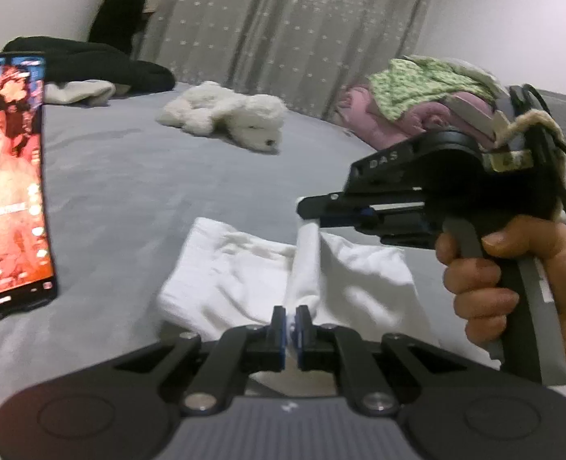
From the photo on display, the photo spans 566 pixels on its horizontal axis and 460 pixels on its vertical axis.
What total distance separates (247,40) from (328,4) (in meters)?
0.73

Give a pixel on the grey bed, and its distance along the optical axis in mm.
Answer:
(136, 181), 330 mm

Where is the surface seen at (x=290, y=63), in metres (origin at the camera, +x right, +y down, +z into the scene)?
(0.058, -1.352, 2.216)

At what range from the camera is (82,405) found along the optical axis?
0.159 feet

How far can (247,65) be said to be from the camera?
7.050 ft

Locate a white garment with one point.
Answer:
(226, 275)

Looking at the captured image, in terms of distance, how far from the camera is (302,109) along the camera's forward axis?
7.911 feet

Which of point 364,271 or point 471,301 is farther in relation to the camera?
point 364,271

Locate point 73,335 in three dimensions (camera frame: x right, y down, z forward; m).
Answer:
(-0.126, 0.061, 0.143)

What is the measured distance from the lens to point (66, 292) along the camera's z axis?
16.7cm

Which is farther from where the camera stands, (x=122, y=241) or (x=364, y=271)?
(x=364, y=271)

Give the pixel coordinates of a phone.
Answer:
[4, 181]

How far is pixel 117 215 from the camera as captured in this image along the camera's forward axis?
0.26 m

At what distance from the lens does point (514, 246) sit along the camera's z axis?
0.13m

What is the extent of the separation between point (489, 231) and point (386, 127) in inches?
44.59

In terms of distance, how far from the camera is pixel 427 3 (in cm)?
191.9

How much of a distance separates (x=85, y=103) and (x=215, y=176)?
0.49 meters

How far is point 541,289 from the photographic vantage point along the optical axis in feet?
0.40

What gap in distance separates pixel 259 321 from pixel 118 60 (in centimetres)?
87.0

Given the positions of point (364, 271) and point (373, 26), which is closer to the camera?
point (364, 271)
